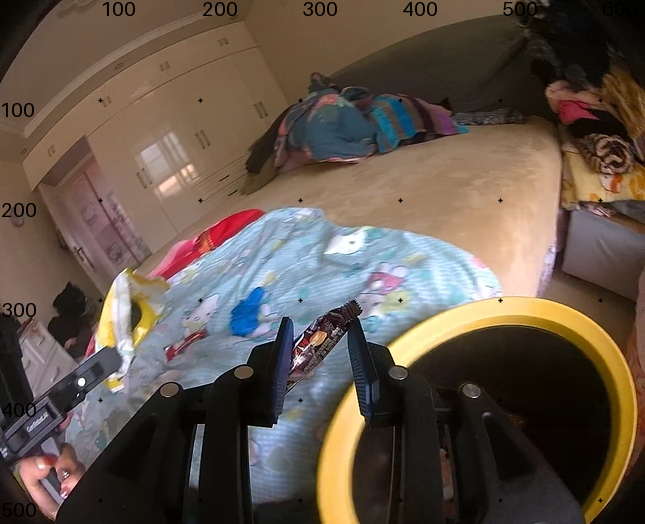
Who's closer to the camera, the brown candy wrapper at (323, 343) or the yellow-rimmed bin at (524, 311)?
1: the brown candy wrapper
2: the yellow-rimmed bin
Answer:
1
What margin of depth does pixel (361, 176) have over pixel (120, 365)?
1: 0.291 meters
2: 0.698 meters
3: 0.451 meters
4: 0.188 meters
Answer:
2
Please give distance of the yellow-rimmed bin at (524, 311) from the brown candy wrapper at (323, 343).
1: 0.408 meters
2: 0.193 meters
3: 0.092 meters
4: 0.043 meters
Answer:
2
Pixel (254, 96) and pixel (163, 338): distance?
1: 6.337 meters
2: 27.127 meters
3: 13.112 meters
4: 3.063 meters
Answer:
4
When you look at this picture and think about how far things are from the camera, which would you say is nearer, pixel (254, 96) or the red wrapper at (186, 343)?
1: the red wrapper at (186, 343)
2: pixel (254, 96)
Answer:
1
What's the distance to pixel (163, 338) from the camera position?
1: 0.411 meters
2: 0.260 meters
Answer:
1
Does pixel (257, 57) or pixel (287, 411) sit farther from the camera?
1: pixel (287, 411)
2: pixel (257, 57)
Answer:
2
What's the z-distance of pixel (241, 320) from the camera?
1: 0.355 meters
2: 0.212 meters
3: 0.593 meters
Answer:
1
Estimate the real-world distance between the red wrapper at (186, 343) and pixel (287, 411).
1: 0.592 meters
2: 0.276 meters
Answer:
2
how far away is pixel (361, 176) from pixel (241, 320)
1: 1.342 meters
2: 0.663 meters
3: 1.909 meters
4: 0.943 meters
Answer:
2
